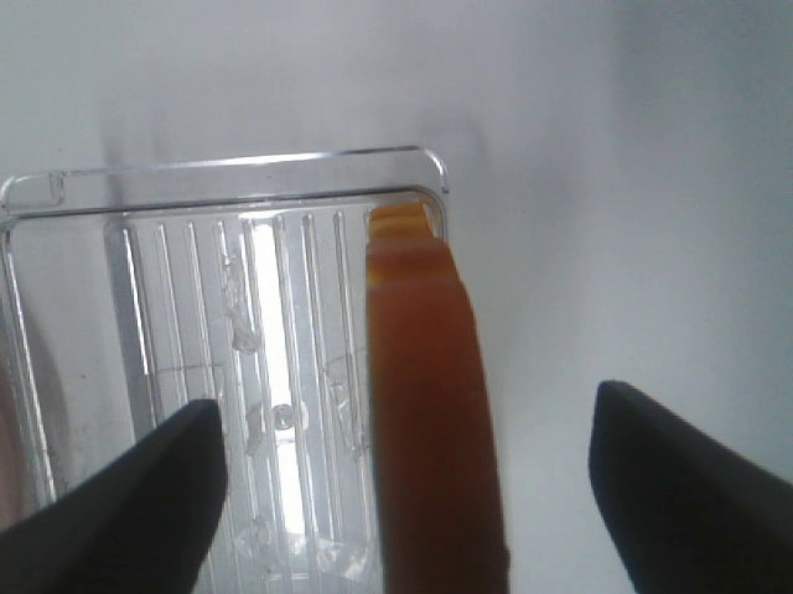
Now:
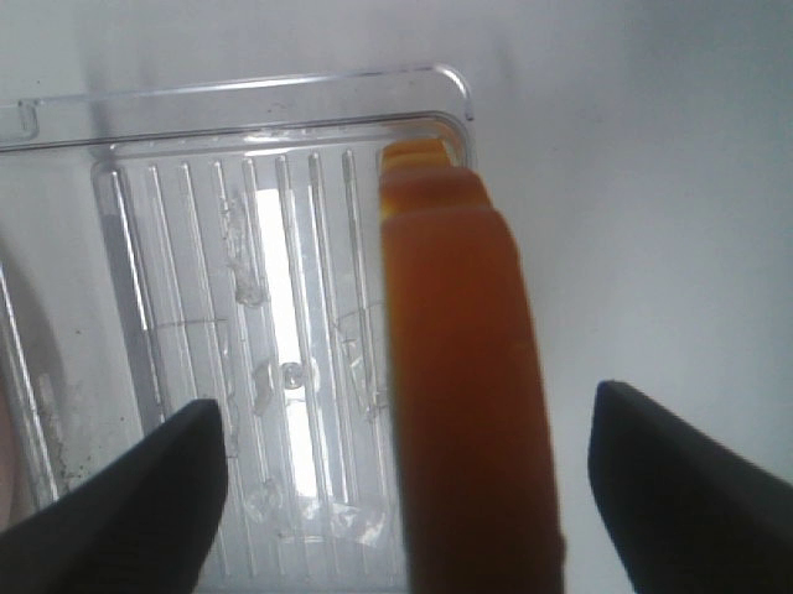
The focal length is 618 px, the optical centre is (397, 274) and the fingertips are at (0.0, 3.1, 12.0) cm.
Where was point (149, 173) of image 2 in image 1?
[157, 232]
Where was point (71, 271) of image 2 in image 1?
[81, 320]
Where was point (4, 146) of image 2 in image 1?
[35, 212]
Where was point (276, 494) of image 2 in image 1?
[266, 530]
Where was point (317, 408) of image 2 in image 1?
[306, 448]
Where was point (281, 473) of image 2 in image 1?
[271, 510]
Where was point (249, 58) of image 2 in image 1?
[253, 136]
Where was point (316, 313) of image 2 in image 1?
[306, 359]
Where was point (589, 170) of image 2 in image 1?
[554, 233]
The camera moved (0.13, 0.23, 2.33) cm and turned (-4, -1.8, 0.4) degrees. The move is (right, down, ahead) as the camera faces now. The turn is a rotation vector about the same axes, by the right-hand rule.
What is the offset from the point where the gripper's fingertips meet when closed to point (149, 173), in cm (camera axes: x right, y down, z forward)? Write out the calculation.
Same point in image 1: (157, 232)
Lens distortion: small
Without the rotation = (157, 232) rotated by (4, 1.8, -0.4) degrees = (177, 191)
Parallax in x = 177 - 149 = 28 px
Pixels from centre = 177 - 397 = -220 px
Depth = (focal length * move right - pixels from centre * move ahead) / parallax = (618 * 0.13 - (-220) * 2.33) / 28 = (80.34 - (-512.6)) / 28 = 592.94 / 28 = 21.2 cm
Right of the camera = (x - centre x) * depth / focal length = (149 - 397) * 21.2 / 618 = -8.5 cm
Down from the camera = (y - centre y) * depth / focal length = (173 - 274) * 21.2 / 618 = -3.5 cm
From the fingertips = (right, down, depth) - fingertips = (-8.5, -3.5, 21.2) - (0.0, 3.1, 12.0) = (-8.5, -6.6, 9.2) cm
Between the fingers? no
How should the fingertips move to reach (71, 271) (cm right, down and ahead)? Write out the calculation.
Same point in image 1: (81, 320)
Lens distortion: small
Without the rotation = (81, 320) rotated by (4, 1.8, -0.4) degrees = (106, 278)
Parallax in x = 106 - 71 = 35 px
Pixels from centre = 106 - 397 = -291 px
Depth = (focal length * move right - pixels from centre * move ahead) / parallax = (618 * 0.13 - (-291) * 2.33) / 35 = (80.34 - (-678.03)) / 35 = 758.37 / 35 = 21.7 cm
Right of the camera = (x - centre x) * depth / focal length = (71 - 397) * 21.7 / 618 = -11.4 cm
Down from the camera = (y - centre y) * depth / focal length = (271 - 274) * 21.7 / 618 = -0.1 cm
From the fingertips = (right, down, depth) - fingertips = (-11.4, -0.1, 21.7) - (0.0, 3.1, 12.0) = (-11.4, -3.2, 9.7) cm
Between the fingers? no
